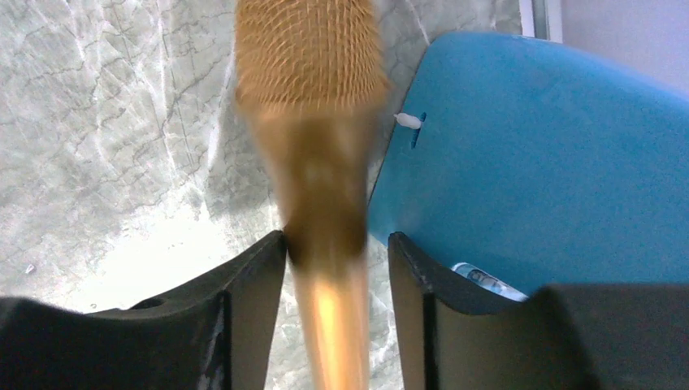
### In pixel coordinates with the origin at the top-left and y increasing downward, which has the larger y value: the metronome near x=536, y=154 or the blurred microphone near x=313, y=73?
The metronome.

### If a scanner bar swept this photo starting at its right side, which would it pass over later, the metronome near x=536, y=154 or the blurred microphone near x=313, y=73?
The blurred microphone.

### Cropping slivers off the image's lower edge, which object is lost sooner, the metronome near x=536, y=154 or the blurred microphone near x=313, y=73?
The metronome.

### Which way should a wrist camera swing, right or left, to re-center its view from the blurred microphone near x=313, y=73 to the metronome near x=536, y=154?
Right.

